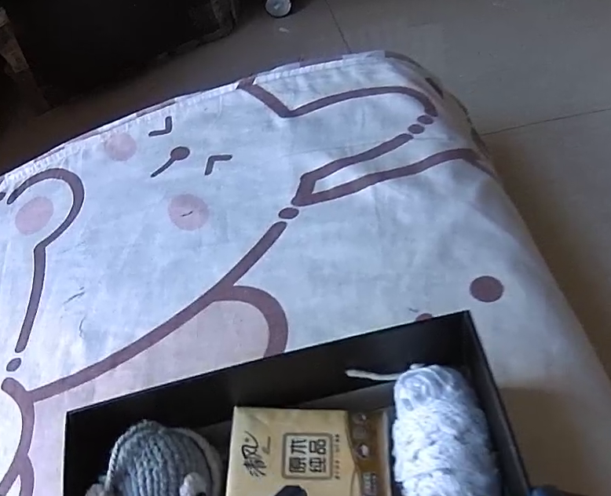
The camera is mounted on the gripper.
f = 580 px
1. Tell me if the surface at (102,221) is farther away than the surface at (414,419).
yes
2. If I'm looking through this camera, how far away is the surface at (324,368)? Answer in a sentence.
From where the picture was taken, the surface at (324,368) is about 0.263 meters away.
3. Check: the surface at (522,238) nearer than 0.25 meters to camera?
no
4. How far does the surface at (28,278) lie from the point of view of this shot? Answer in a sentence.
Relative to the camera, the surface at (28,278) sits at a depth of 0.450 meters.
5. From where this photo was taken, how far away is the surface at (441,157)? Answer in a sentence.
The z-distance from the camera to the surface at (441,157) is 0.413 meters.
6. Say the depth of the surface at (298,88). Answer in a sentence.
Measured from the camera, the surface at (298,88) is 0.511 meters away.
